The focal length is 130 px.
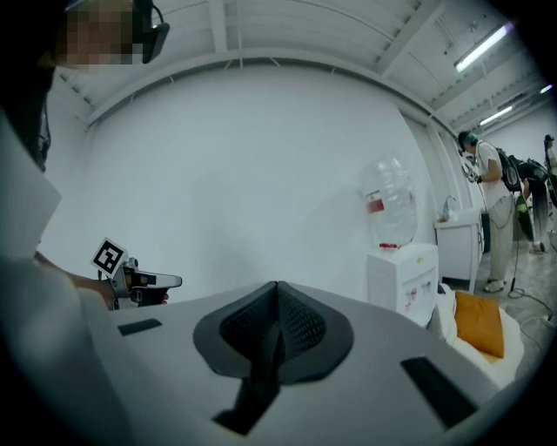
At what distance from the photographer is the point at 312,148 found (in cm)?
81.4

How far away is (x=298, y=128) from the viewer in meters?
0.821

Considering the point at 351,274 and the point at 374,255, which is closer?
the point at 374,255

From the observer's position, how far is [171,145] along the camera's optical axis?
0.704 metres

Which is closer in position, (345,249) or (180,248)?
(180,248)

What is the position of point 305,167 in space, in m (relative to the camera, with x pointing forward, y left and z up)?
(0.790, -0.166, 0.329)

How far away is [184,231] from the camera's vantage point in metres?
0.663

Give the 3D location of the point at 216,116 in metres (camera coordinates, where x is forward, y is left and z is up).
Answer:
(0.763, 0.459, 0.759)

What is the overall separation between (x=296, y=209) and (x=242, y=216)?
0.309 meters

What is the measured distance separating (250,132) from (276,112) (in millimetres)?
277

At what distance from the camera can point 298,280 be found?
27.96 inches

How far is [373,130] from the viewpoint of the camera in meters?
0.928

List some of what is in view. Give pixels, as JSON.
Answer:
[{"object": "person", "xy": [487, 200]}]

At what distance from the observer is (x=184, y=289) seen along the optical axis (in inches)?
24.46

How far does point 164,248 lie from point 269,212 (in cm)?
67.2

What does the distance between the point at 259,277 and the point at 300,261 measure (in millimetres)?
246

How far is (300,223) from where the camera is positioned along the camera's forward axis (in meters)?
0.748

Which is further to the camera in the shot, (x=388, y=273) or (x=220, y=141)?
(x=220, y=141)
